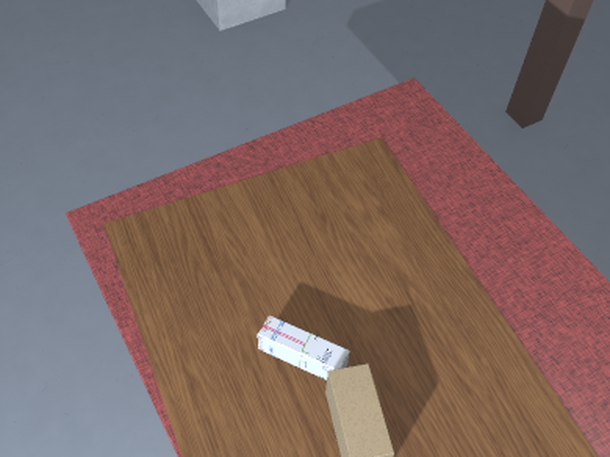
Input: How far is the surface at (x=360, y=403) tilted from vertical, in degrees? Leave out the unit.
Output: 90
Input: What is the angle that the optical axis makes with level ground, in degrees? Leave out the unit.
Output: 53
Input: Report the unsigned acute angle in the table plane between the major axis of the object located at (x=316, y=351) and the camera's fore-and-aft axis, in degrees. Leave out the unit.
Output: 66
